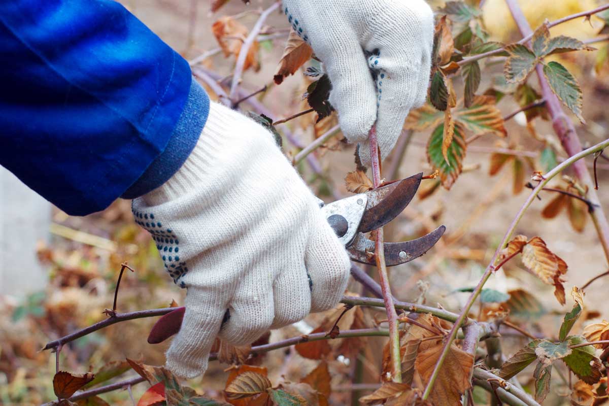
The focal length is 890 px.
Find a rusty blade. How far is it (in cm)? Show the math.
Location: (393, 249)
Opposite edges: (349, 255), (443, 233)
Size in pixels = √((443 − 349)² + (255 − 233)²) = 97 px
True size ≈ 6.2 cm
Depth = focal length × true size / size in pixels = 890 × 6.2 / 97 = 56.9 cm
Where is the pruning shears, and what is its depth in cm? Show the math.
Location: (350, 236)
Opposite edges: (148, 336), (416, 192)
Size in pixels = √((416 − 148)² + (336 − 192)²) = 304 px
True size ≈ 19.5 cm
Depth = focal length × true size / size in pixels = 890 × 19.5 / 304 = 57.1 cm
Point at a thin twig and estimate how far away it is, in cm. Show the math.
Location: (384, 273)
Opposite edges: (373, 125), (397, 381)
Size in pixels = √((397 − 373)² + (381 − 125)²) = 257 px
True size ≈ 15.3 cm
Depth = focal length × true size / size in pixels = 890 × 15.3 / 257 = 53.0 cm
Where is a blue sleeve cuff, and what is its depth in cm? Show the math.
Location: (175, 144)
Opposite edges: (134, 198), (206, 93)
Size in pixels = √((206 − 134)² + (198 − 93)²) = 127 px
True size ≈ 7.9 cm
Depth = focal length × true size / size in pixels = 890 × 7.9 / 127 = 55.4 cm
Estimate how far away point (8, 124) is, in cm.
52.5
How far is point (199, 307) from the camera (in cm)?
54.8
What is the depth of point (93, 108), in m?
0.532
